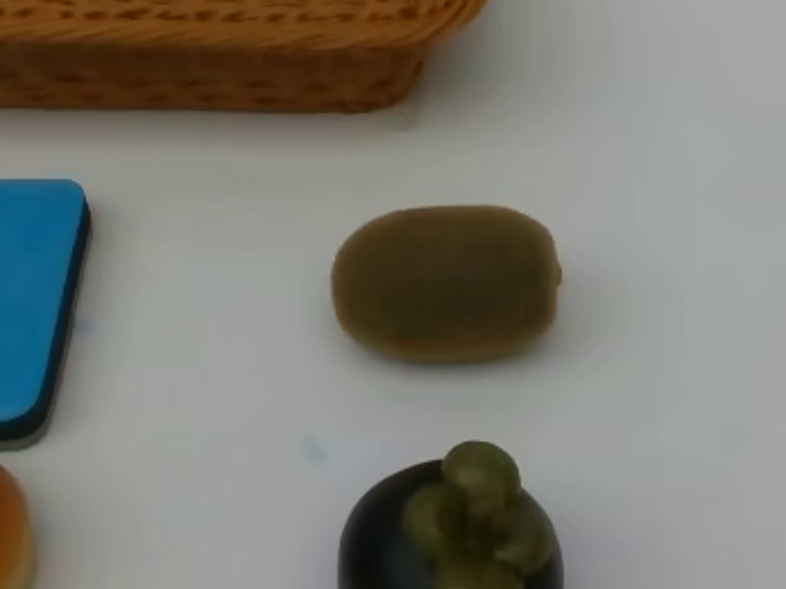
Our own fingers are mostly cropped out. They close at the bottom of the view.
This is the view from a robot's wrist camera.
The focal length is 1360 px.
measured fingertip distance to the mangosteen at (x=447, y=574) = 25.0 cm.
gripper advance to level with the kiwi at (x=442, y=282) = 31.3 cm.
